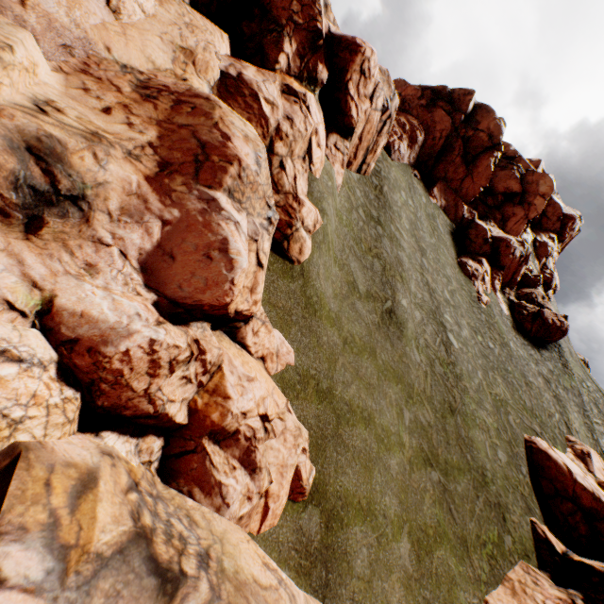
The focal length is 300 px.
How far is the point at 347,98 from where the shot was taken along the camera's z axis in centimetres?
1759

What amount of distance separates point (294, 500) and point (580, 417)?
126 feet

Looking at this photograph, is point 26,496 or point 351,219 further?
point 351,219

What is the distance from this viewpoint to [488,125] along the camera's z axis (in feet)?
119

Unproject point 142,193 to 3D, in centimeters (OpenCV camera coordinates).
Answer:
(-347, -235, 655)

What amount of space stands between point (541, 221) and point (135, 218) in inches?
2724

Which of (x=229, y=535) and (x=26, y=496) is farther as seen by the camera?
(x=229, y=535)

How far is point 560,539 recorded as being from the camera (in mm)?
19828

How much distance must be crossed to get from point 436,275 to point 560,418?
19.5m

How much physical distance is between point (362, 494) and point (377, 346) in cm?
720

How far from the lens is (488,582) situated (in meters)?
15.2

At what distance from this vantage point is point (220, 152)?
7.45 m

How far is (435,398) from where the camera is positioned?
19484 mm

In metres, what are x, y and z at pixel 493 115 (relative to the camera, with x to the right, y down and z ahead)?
(22.94, -22.37, 36.25)

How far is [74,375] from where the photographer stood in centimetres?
528

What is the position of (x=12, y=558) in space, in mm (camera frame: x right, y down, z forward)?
(-3051, 2703, 3186)

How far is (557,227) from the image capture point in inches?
2195

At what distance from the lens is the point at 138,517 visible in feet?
16.5

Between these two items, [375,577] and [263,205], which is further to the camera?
[375,577]

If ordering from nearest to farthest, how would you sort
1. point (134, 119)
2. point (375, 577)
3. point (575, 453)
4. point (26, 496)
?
point (26, 496) → point (134, 119) → point (375, 577) → point (575, 453)

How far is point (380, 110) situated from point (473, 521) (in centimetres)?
2526

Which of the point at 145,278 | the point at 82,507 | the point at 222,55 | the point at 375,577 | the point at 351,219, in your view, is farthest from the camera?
the point at 351,219

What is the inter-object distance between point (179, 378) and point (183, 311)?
154cm
